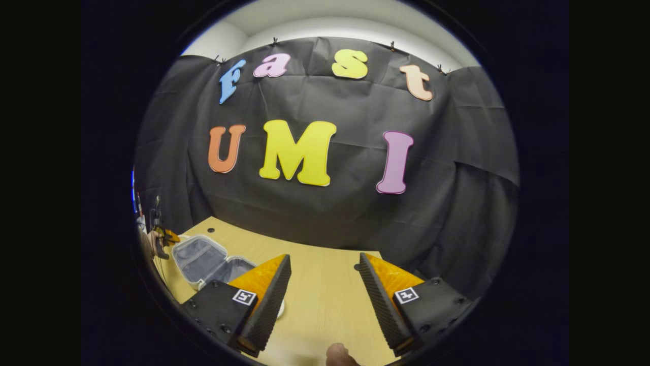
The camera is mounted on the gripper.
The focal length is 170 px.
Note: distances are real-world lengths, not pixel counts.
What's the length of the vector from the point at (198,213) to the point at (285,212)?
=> 0.623m
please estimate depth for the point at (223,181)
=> 0.812m
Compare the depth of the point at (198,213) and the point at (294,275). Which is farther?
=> The point at (198,213)
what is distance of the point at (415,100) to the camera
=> 0.599m
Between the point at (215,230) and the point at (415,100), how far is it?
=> 1.334m
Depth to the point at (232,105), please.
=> 0.732m
